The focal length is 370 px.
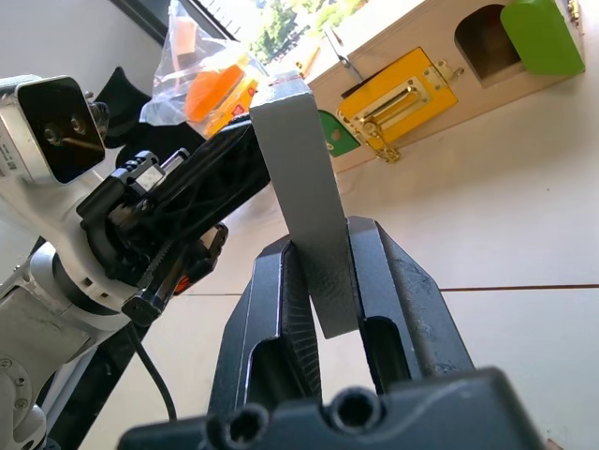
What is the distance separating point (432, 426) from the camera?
1.82 inches

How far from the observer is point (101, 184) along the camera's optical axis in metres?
0.157

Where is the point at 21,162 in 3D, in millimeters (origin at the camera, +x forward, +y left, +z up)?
(139, 107, 23)

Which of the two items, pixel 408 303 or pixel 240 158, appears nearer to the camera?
pixel 408 303

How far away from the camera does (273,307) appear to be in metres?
0.070

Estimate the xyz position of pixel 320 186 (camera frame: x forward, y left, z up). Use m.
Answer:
(0.089, -0.005, 0.009)

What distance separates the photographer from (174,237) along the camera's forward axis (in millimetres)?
158

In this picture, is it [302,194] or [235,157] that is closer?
[302,194]

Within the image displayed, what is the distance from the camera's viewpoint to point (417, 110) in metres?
0.345

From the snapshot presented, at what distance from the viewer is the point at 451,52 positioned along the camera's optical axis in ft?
0.988

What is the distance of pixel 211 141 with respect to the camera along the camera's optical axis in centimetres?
14.4

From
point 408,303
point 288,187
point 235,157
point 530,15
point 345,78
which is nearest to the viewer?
point 408,303

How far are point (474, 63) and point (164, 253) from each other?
0.960 feet

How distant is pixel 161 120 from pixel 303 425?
571 millimetres

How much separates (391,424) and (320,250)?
4.9 cm

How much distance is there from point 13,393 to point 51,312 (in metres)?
0.043

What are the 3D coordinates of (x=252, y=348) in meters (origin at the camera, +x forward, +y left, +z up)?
(0.064, 0.008, -0.022)

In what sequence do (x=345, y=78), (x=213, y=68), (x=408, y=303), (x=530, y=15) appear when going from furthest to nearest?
(x=213, y=68)
(x=345, y=78)
(x=530, y=15)
(x=408, y=303)

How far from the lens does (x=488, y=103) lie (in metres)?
0.329

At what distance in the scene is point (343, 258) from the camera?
9.3 cm

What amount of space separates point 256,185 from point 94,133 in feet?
0.269

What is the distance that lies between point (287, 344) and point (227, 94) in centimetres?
54.3

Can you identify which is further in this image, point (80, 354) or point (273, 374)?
point (80, 354)
